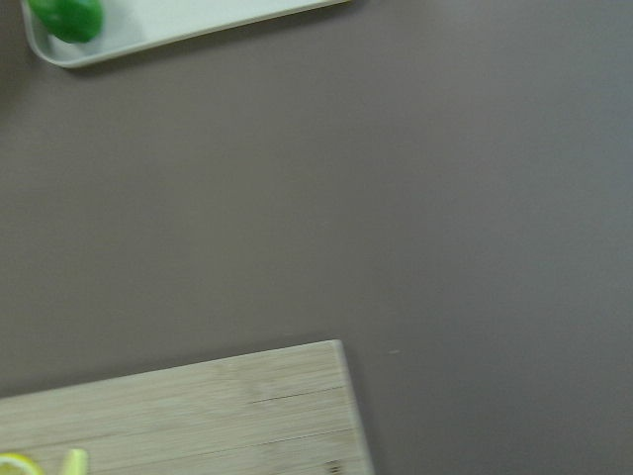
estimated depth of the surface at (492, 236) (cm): 33.2
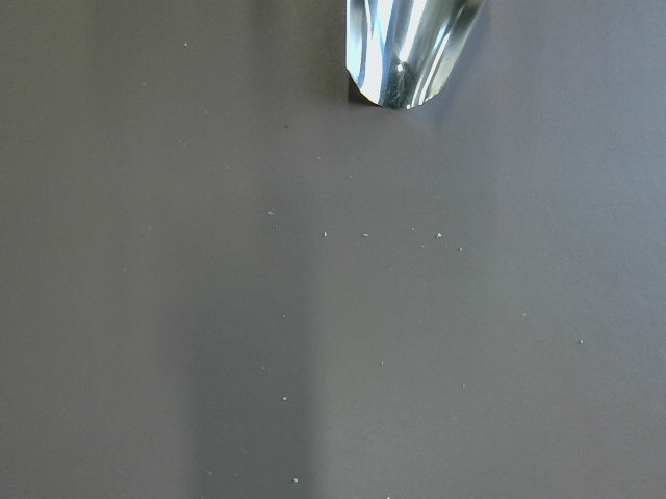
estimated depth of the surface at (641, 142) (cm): 33.2
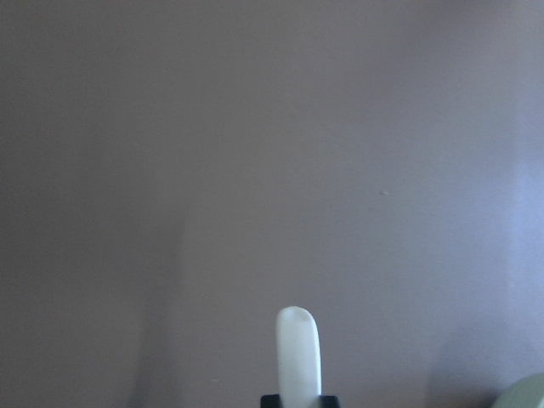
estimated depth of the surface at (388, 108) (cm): 32.6
